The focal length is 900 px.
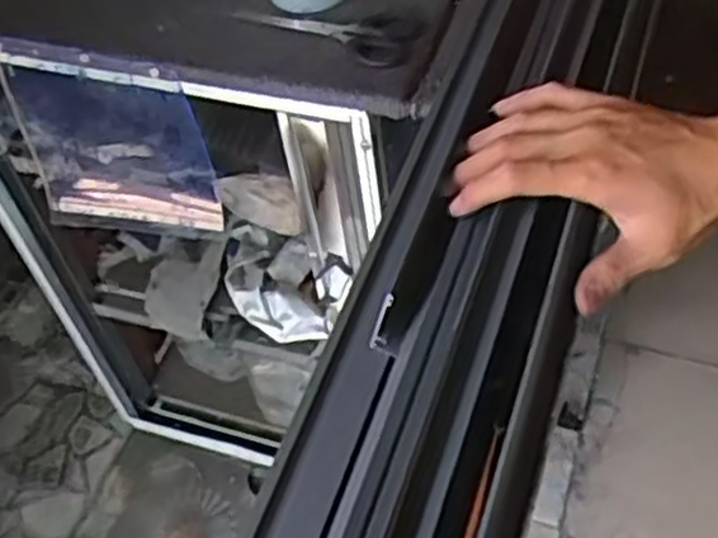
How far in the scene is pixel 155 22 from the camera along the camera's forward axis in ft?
2.516

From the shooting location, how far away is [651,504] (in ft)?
5.063

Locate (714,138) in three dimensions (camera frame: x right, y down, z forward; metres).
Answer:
(0.201, -0.073, 0.498)

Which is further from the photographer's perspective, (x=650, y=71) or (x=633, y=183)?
(x=650, y=71)

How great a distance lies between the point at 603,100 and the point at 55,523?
54.02 inches

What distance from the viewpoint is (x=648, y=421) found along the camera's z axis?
64.20 inches

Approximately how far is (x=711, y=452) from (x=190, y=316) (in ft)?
3.171

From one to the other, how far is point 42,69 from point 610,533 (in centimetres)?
117.4

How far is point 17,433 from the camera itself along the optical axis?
172.5cm

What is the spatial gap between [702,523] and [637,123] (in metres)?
1.218

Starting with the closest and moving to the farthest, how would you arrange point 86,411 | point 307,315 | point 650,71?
point 650,71, point 307,315, point 86,411

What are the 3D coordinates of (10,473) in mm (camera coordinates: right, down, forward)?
(-634, 372, 1673)

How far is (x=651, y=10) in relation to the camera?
28.09 inches

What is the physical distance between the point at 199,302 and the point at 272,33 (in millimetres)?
497

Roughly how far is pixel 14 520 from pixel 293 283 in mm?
811

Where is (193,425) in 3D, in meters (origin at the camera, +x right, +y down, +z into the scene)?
(-0.278, 0.262, 1.531)

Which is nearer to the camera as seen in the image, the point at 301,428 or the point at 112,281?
the point at 301,428

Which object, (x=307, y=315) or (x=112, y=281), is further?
(x=112, y=281)

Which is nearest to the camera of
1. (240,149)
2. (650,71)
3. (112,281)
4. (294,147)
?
(650,71)

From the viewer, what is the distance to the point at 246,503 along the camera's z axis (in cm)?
164.8

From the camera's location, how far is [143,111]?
0.839 m

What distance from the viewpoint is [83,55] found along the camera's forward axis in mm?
769

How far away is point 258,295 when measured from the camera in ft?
3.913
